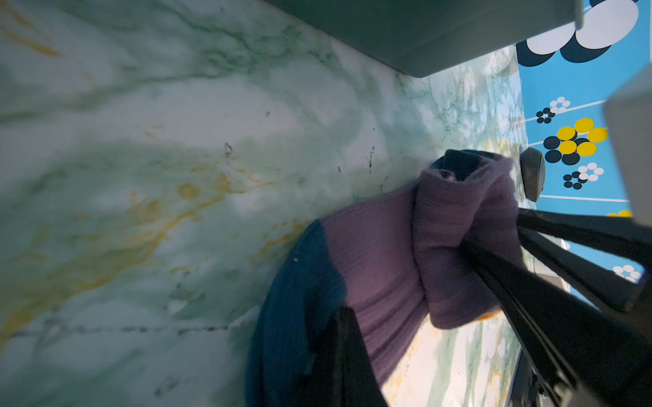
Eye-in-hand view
- est. distance the surface at x=448, y=227 to the surface at x=443, y=332: 9 cm
- estimated 3D distance, the surface at x=431, y=178 to the surface at x=463, y=45: 7 cm
- more distant: the surface at x=194, y=299 or the surface at x=396, y=52: The surface at x=396, y=52
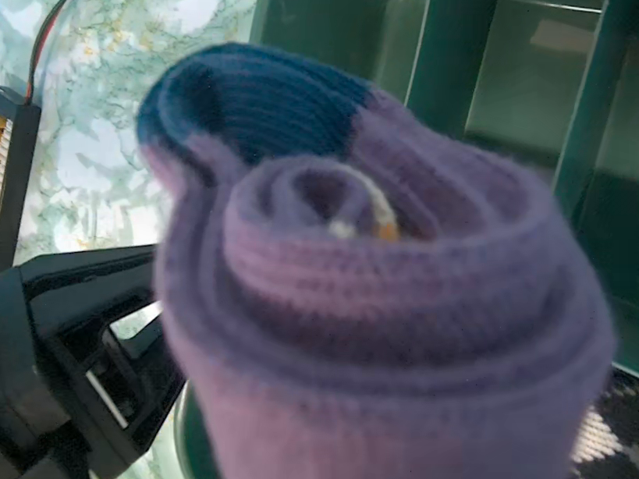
- est. distance the surface at x=128, y=182 to the surface at x=97, y=184: 4 cm
- estimated 3D distance, the surface at x=630, y=215 to the surface at x=444, y=47: 10 cm
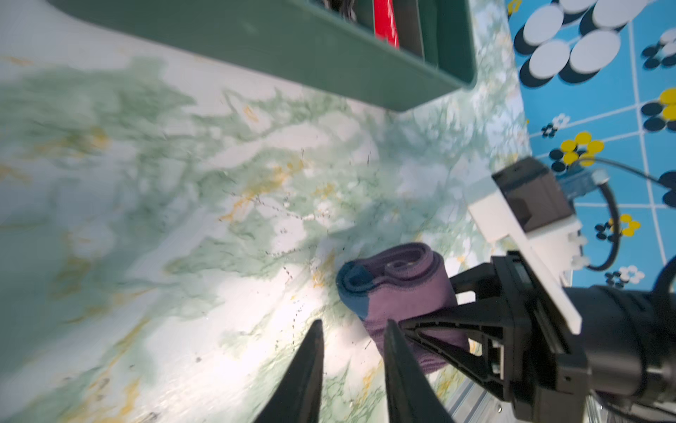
- est. distance the surface at x=573, y=376 to the surface at x=262, y=95: 25 cm
- estimated 3D distance, the surface at x=518, y=51 to the surface at x=292, y=313: 79 cm
